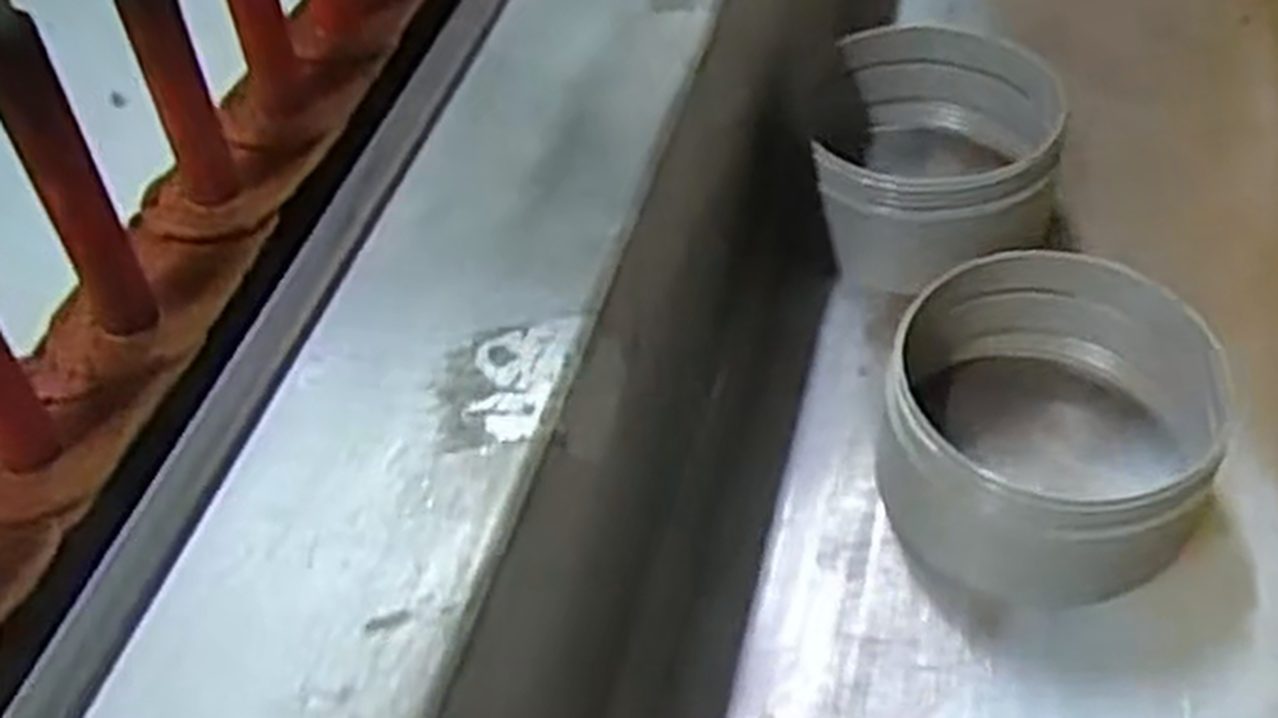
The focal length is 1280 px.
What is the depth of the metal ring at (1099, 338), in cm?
54.4
